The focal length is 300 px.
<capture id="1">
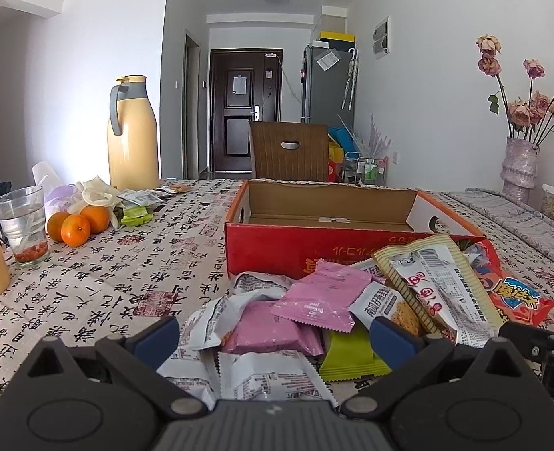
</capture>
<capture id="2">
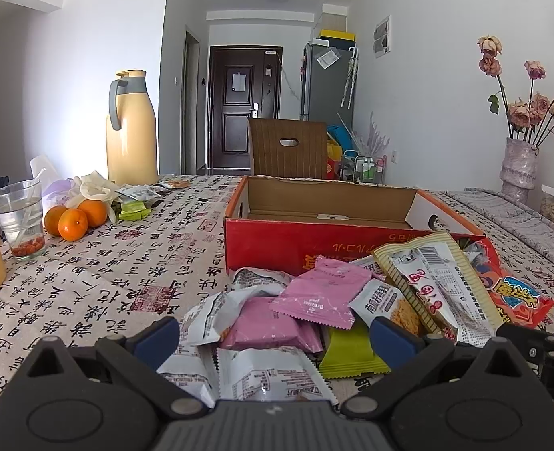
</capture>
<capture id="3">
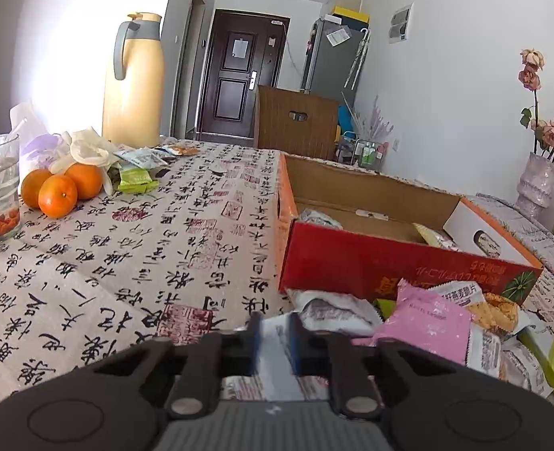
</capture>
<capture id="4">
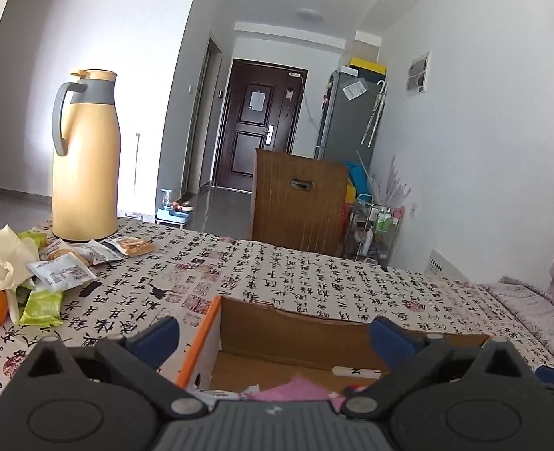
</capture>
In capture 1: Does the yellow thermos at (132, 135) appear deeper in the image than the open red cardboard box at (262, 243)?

yep

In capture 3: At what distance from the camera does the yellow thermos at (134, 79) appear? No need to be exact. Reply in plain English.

From the look of it, the yellow thermos at (134, 79) is 51 cm from the camera.

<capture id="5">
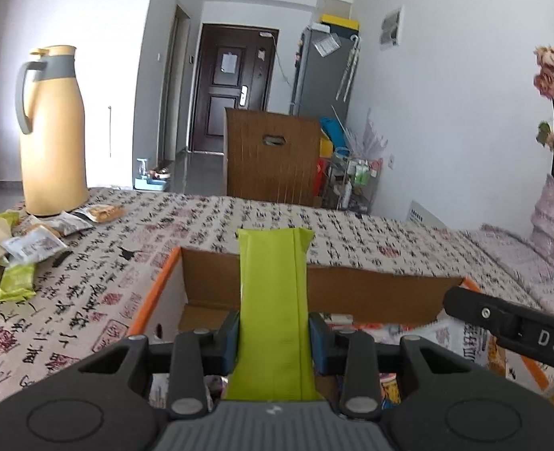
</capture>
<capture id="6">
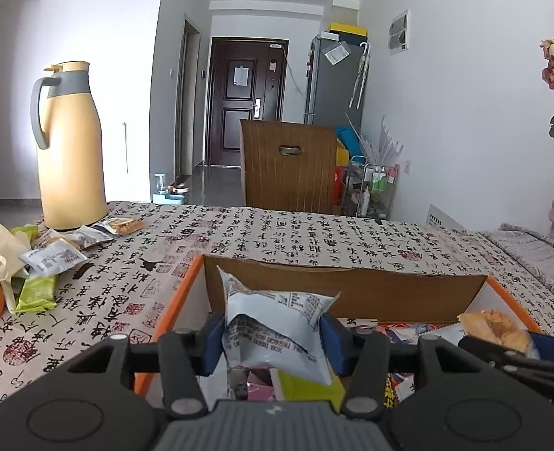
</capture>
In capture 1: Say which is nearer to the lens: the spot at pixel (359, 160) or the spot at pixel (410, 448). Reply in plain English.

Between the spot at pixel (359, 160) and the spot at pixel (410, 448), the one closer to the camera is the spot at pixel (410, 448).

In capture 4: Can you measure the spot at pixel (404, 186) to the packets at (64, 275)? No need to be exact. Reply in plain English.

The direct distance between the spot at pixel (404, 186) and the packets at (64, 275) works out to 215 cm.

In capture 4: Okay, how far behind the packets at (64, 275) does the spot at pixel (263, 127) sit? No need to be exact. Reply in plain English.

The camera's distance to the spot at pixel (263, 127) is greater than its distance to the packets at (64, 275) by 422 cm.

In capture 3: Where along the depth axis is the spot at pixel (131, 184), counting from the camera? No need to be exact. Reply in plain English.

From the lens, the spot at pixel (131, 184) is about 37 cm away.

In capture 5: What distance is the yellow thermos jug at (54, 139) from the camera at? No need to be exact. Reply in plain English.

Looking through the camera, the yellow thermos jug at (54, 139) is about 39 cm away.

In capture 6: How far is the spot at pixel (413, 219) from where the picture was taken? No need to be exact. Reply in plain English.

The range from the camera to the spot at pixel (413, 219) is 169 cm.

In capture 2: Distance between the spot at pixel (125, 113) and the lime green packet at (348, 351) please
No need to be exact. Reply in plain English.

Between the spot at pixel (125, 113) and the lime green packet at (348, 351), the distance is 70 cm.

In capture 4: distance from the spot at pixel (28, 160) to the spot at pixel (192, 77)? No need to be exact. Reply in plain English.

The 3D distance between the spot at pixel (28, 160) and the spot at pixel (192, 77) comes to 208 cm.

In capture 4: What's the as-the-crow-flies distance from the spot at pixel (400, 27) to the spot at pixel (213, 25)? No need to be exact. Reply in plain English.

From the spot at pixel (400, 27) to the spot at pixel (213, 25) it is 208 cm.

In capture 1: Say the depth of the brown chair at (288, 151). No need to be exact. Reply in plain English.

The depth at the brown chair at (288, 151) is 137 cm.

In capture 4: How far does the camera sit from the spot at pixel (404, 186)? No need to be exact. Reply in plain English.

The estimated depth of the spot at pixel (404, 186) from the camera is 205 cm.

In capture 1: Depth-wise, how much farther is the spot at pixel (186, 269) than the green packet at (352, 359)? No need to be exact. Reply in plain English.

The depth of the spot at pixel (186, 269) exceeds that of the green packet at (352, 359) by 15 cm.

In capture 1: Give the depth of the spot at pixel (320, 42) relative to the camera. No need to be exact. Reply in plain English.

The spot at pixel (320, 42) is at a depth of 284 cm.

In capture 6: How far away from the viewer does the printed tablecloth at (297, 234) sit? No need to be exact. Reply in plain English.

Measured from the camera, the printed tablecloth at (297, 234) is 52 cm away.

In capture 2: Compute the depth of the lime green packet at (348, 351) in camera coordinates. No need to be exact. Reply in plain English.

The lime green packet at (348, 351) appears at a camera distance of 21 cm.

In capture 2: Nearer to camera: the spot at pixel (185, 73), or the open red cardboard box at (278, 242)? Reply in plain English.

Of the two, the spot at pixel (185, 73) and the open red cardboard box at (278, 242), the one nearest the camera is the open red cardboard box at (278, 242).

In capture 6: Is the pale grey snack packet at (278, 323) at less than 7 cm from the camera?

nope

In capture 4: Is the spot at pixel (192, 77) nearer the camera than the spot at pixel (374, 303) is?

nope

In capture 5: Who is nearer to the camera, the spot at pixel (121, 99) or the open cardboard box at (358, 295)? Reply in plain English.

Comparing the spot at pixel (121, 99) and the open cardboard box at (358, 295), the smaller distance from the camera belongs to the open cardboard box at (358, 295).

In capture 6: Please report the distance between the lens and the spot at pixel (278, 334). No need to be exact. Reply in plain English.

Along the camera's viewing axis, the spot at pixel (278, 334) is 13 cm out.

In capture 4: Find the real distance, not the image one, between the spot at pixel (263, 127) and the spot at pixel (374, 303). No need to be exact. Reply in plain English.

Taking depth into account, the spot at pixel (263, 127) and the spot at pixel (374, 303) are 440 cm apart.

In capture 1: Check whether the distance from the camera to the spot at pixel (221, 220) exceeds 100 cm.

nope

